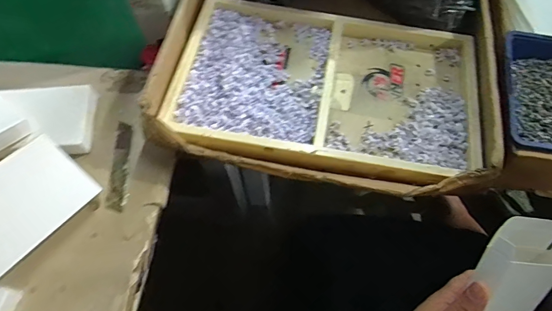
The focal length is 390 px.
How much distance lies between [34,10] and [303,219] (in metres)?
0.620

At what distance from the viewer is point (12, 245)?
1.155 ft

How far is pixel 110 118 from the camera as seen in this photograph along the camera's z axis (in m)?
0.444

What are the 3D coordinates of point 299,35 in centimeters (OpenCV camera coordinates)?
(3.0, -14.6, 47.5)

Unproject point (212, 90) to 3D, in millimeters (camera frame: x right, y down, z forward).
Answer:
(-66, -69, 422)

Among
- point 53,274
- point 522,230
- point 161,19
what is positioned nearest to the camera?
point 522,230

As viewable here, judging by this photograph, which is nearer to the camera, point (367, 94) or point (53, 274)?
point (53, 274)

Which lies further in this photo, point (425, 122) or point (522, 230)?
point (425, 122)

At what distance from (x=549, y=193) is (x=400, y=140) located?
16.0cm

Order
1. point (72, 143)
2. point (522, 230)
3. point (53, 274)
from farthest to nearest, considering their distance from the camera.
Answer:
point (72, 143) > point (53, 274) > point (522, 230)

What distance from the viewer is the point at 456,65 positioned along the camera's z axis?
1.478ft

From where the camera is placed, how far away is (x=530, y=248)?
0.309m

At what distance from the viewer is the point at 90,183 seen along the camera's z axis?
1.261 ft

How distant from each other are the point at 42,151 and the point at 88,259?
10.5 cm

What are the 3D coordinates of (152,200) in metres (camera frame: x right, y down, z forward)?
(-0.119, 0.043, 0.393)

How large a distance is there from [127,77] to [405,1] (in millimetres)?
336

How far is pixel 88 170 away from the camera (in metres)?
0.412

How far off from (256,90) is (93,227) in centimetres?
20.7

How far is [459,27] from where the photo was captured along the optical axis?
1.467 feet

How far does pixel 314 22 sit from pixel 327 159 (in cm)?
19.0

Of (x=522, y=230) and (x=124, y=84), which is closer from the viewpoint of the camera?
(x=522, y=230)

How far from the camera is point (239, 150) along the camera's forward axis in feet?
1.283

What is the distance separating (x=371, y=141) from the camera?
1.313ft
